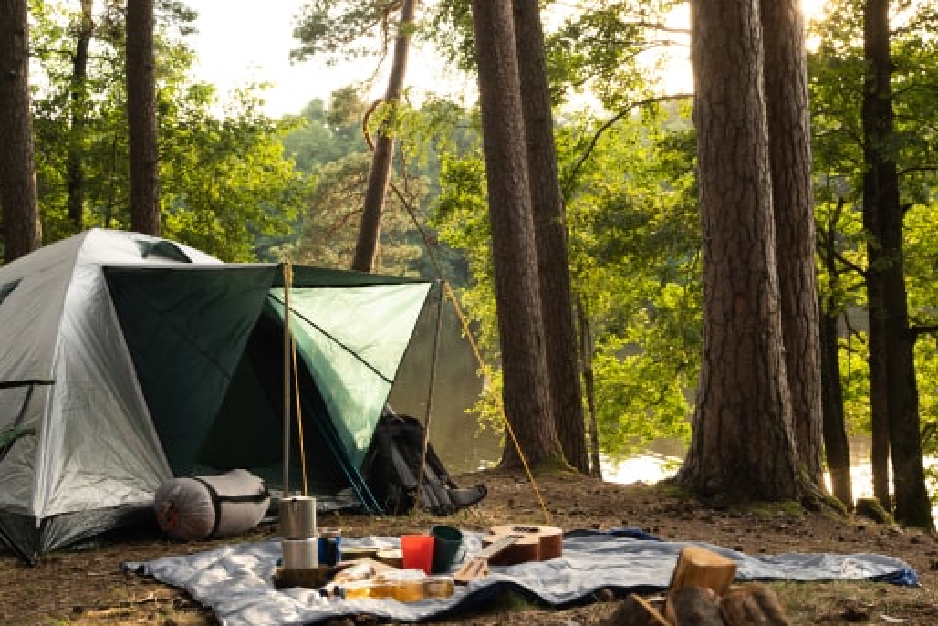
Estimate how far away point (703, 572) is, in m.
3.07
